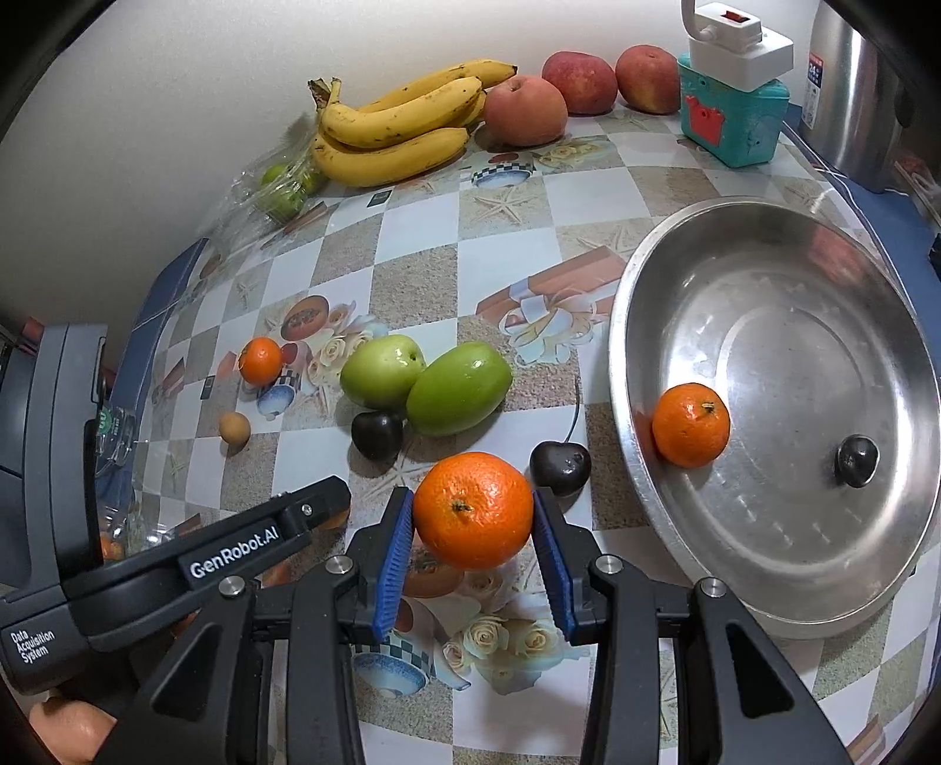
Query: If I tell someone to run a cable straight from the camera to one object, which needs less cable, the dark cherry located at (560,468) or the mandarin located at (471,508)?
Result: the mandarin
Query: One statement says the steel bowl located at (746,298) is right of the image centre; another says it is left. Which should be rejected, the second or the first?
Result: the second
Query: After a left-right mirror of this image, would the part of the steel bowl located at (746,298) sit in the left or right half?
Result: left
Query: A rope from the camera is just long enough to reach the mandarin located at (471,508). Would it reach the dark cherry located at (560,468) too?
Result: no
